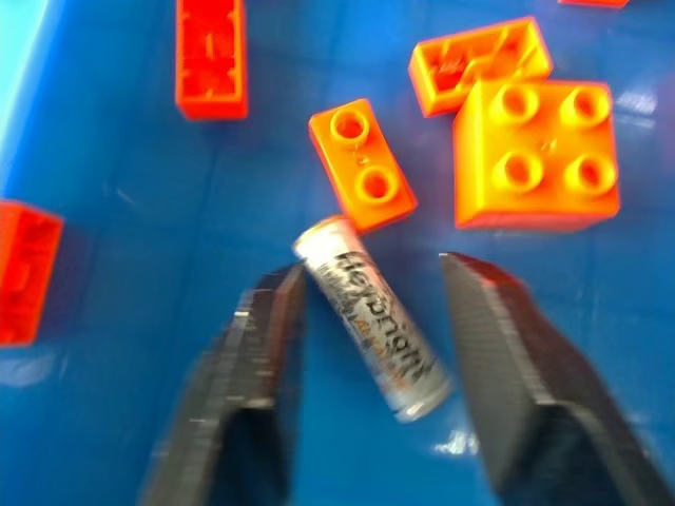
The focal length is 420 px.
The estimated width of the single battery at (x=370, y=315) is 13 mm.
The length of the single battery at (x=370, y=315) is about 48 mm.
